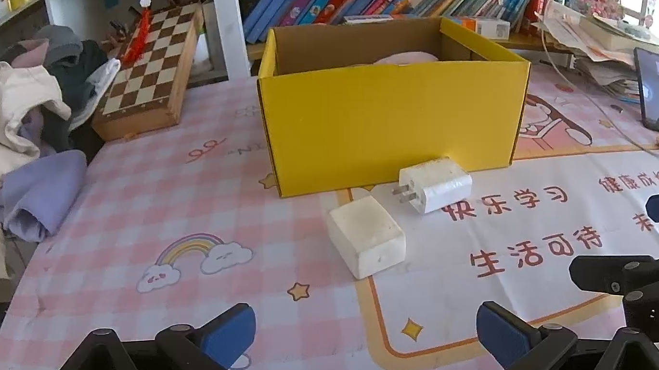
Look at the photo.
(1) Should the yellow box at x=390, y=128 go down or up in the frame in order to reach the chunkier white block at x=367, y=236?
Solution: down
(2) Would the robot find the white plug adapter narrow enough for its fingers, which open to 10 centimeters?
Solution: yes
(3) To place the yellow box at x=390, y=128 at the white plug adapter, would a person move it down or up in the picture?
Solution: down
